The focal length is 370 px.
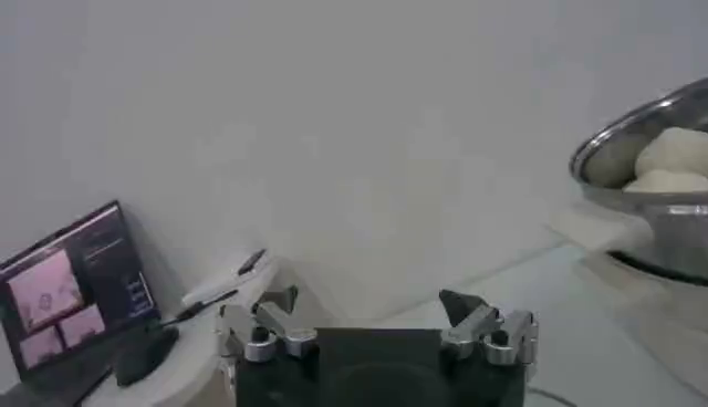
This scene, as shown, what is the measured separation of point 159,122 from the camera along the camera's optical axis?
715 mm

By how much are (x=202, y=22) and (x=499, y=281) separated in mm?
701

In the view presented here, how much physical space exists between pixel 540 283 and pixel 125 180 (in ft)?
2.68

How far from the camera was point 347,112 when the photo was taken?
0.65m

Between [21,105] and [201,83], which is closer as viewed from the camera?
[201,83]

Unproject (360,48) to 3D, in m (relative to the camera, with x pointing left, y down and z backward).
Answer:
(-0.009, -0.272, -0.619)

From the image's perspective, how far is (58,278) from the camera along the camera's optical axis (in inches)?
31.50

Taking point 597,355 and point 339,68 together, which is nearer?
point 597,355

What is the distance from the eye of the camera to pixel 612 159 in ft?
1.36

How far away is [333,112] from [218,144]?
9.32 inches

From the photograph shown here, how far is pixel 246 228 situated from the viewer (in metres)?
0.74

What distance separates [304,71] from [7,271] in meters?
0.84

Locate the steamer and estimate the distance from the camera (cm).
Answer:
(682, 229), 25.4 cm

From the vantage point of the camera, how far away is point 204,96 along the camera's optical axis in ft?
2.26

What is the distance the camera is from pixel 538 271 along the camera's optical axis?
0.61m

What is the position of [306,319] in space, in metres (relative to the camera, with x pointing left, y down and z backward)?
(0.099, 0.229, -0.753)

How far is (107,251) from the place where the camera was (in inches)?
30.09

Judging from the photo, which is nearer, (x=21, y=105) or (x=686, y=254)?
(x=686, y=254)
